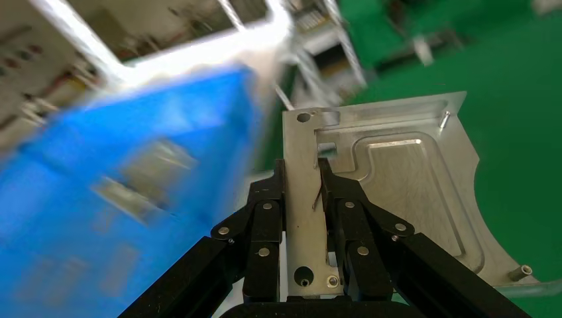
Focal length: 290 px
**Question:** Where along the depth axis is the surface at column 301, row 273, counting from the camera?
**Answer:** I'd estimate 123mm.

